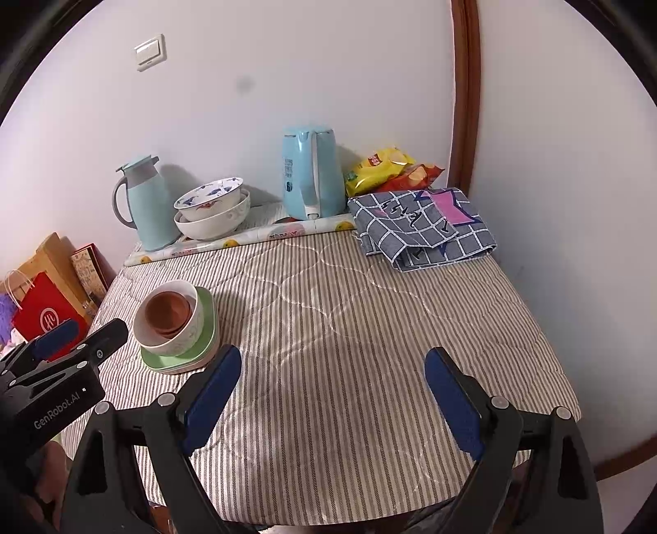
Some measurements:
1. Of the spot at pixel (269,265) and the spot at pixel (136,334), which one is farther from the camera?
The spot at pixel (269,265)
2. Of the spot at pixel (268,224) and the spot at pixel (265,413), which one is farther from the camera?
The spot at pixel (268,224)
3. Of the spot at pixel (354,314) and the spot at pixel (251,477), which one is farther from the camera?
The spot at pixel (354,314)
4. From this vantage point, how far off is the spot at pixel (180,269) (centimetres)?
48.1 centimeters
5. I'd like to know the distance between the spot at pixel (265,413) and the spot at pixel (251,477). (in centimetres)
8.6 centimeters
